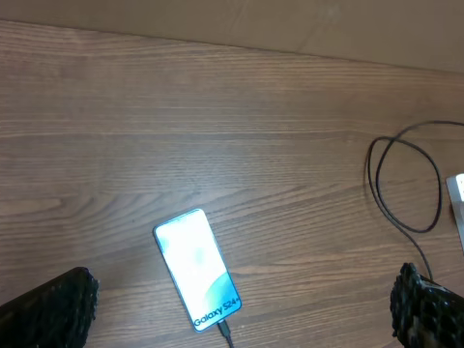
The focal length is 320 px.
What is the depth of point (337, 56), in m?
0.63
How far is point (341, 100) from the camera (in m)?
0.62
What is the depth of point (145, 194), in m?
0.45
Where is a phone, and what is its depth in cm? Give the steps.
Location: (185, 236)
Edge pixels: (176, 218), (220, 320)
Size in pixels = sqrt((220 - 176)**2 + (320 - 218)**2) = 111 px
Real size ~ 15.7 cm
Depth = focal length * real size / size in pixels = 320 * 15.7 / 111 = 45.3 cm
